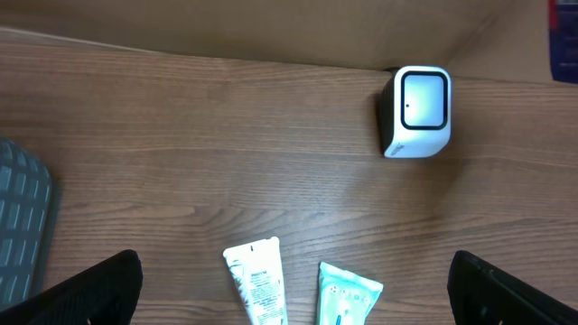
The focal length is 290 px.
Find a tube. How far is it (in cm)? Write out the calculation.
Pixel: (254, 257)
Edges: (236, 286), (282, 280)
Size in the image = √((282 - 236)² + (286 - 280)²) = 46 px
True size ≈ 6.0 cm
Depth = focal length · true size / size in the image = 290 · 6.0 / 46 = 37.8 cm
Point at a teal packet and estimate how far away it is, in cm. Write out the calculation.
Pixel: (349, 292)
Edges: (320, 293), (378, 296)
Size in the image = √((378 - 320)² + (296 - 293)²) = 58 px
True size ≈ 8.1 cm
Depth = focal length · true size / size in the image = 290 · 8.1 / 58 = 40.5 cm
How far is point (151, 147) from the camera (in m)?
0.437
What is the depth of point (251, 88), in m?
0.488
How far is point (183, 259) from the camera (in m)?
0.397
